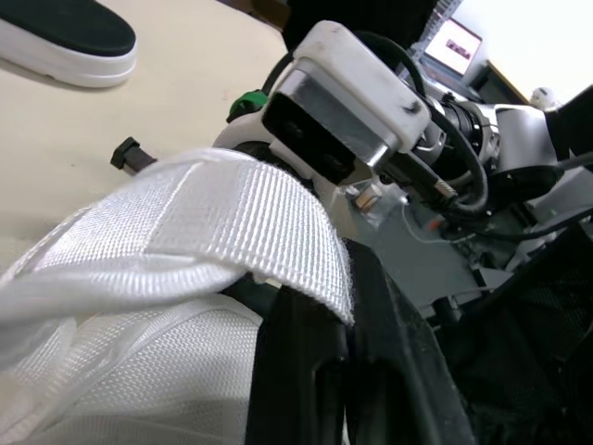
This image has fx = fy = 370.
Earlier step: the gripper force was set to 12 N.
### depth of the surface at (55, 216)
About 17.8 cm

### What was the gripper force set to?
12 N

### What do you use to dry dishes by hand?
A tea towel

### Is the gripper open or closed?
Mostly closed

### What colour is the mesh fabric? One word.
White

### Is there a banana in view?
No, there is no banana in view.

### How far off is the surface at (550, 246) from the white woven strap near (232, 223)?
About 51.4 cm

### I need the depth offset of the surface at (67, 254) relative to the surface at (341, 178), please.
About -5.7 cm

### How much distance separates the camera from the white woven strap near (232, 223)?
About 6.3 cm

